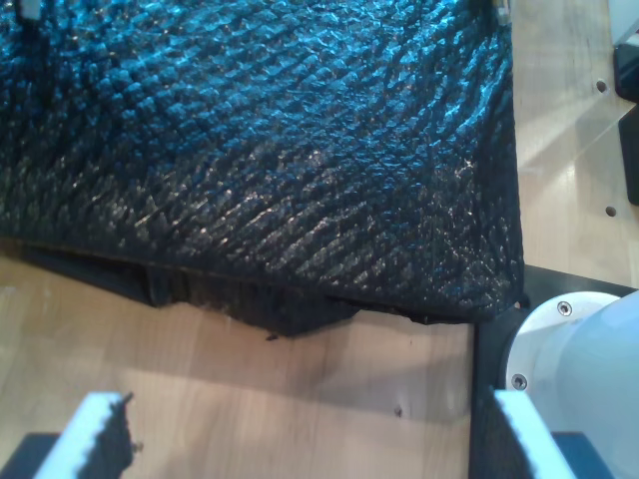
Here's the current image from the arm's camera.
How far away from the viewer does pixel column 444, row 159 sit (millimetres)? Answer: 274 millimetres
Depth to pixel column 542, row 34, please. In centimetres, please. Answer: 43.8 centimetres
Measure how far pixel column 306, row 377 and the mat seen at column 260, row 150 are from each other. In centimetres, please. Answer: 13.0 centimetres
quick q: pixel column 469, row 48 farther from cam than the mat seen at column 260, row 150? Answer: yes
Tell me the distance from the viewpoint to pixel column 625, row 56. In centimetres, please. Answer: 43.0 centimetres
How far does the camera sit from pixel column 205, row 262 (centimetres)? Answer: 24.3 centimetres
